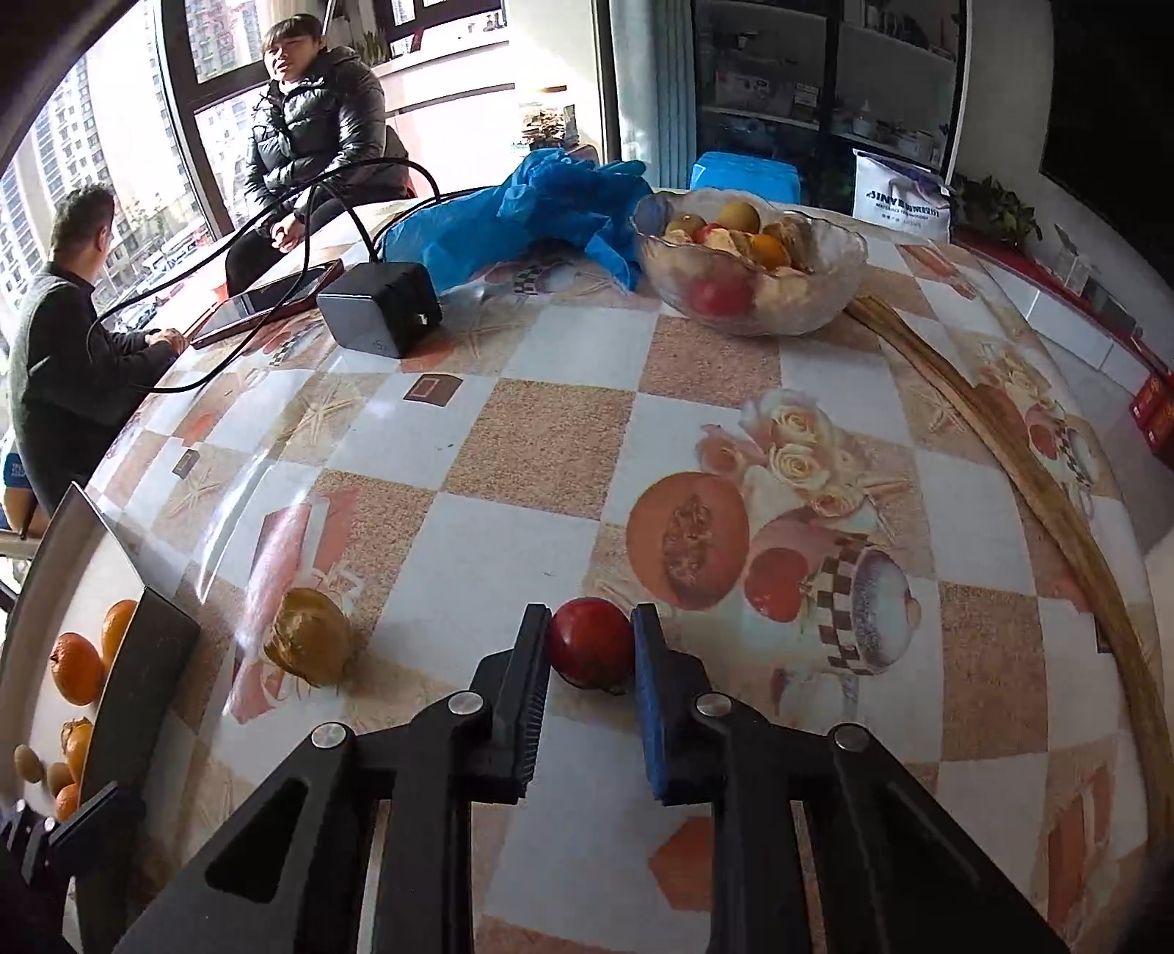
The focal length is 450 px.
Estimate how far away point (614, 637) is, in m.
0.11
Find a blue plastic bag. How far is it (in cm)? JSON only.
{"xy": [543, 199], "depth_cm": 23.7}
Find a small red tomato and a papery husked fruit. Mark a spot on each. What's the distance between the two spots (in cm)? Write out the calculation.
Small red tomato: at (591, 643), depth ≈ 10.9 cm
Papery husked fruit: at (308, 646), depth ≈ 11.1 cm
Difference across the image ≈ 8.5 cm
Depth difference = 11.1 - 10.9 = 0.2 cm
Total distance = √(difference across the image² + depth difference²) = √(8.5² + 0.2²) = 8.5 cm
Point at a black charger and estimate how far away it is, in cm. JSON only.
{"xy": [381, 305], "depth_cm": 19.4}
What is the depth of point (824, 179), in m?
1.13
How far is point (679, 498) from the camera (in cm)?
15.8
